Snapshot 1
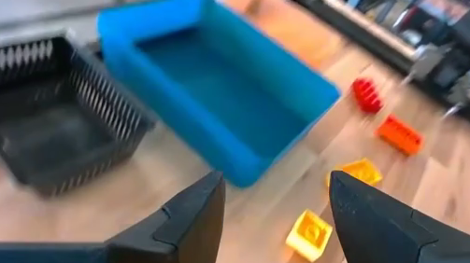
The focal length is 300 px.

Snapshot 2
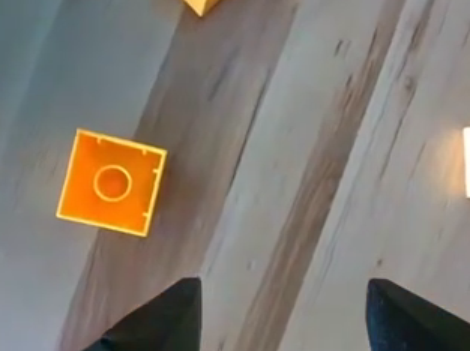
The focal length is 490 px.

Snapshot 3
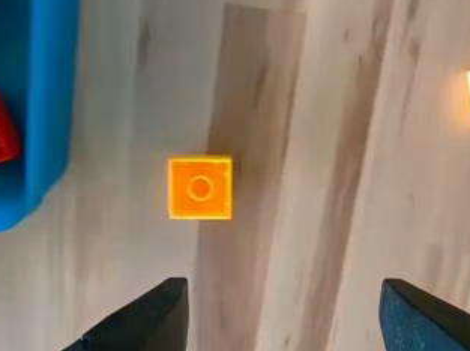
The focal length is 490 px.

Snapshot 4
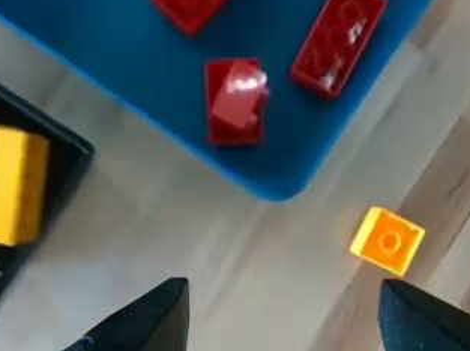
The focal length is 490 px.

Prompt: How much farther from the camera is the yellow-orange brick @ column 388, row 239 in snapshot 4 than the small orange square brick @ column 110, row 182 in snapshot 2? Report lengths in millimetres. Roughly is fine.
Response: 128 mm

